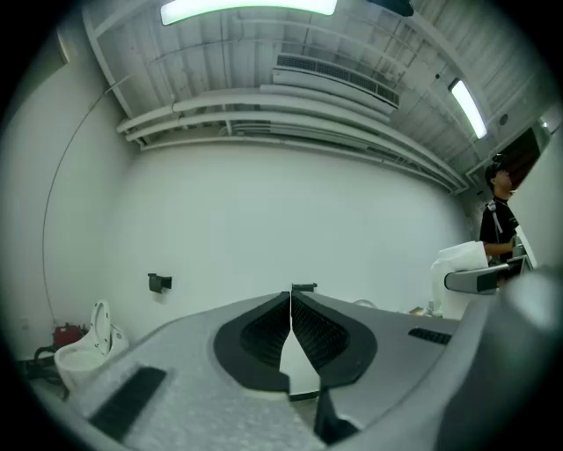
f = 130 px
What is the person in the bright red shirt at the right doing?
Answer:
The person's shirt is black, not red.
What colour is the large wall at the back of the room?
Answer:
The back wall is white.
Distance, pixel (398, 229) to pixel (386, 212)? In centimetres, please. Format: JSON
Answer:
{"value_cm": 24.3}
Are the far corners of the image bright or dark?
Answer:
Dark
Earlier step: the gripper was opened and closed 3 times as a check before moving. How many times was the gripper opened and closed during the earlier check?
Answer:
It was opened and closed 3 times.
Guess how far the holder @ (303, 288) is from the lens. In centimetres, please. Format: JSON
Answer:
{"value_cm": 93.6}
